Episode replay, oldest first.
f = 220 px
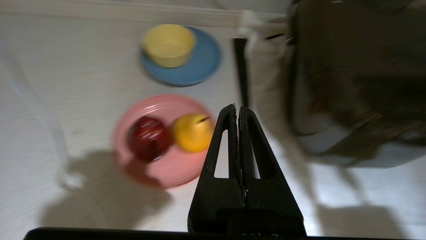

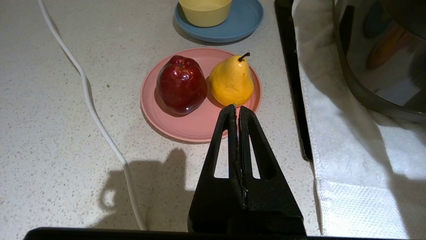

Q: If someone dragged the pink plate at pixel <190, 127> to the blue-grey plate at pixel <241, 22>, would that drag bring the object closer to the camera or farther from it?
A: farther
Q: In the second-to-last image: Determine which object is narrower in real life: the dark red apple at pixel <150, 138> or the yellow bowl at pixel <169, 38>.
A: dark red apple
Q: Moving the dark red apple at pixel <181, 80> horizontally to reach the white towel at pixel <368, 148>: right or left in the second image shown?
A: right
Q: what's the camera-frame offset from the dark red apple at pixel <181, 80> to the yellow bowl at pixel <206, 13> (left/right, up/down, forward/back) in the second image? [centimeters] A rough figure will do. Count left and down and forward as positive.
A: -3, -17, 15
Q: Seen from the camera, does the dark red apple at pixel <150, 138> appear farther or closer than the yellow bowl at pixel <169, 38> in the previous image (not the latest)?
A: closer
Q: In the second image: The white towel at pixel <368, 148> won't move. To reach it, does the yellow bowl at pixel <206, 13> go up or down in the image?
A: down
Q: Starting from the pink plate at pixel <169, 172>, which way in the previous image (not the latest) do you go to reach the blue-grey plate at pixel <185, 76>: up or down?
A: up
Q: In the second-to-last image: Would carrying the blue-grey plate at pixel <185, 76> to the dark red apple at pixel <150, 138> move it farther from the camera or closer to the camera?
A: closer
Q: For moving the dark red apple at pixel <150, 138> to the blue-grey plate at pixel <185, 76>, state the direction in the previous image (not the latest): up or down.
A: up
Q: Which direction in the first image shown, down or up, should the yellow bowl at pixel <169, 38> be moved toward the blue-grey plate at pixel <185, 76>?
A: down
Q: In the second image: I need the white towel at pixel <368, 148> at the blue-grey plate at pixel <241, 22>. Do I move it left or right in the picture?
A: left
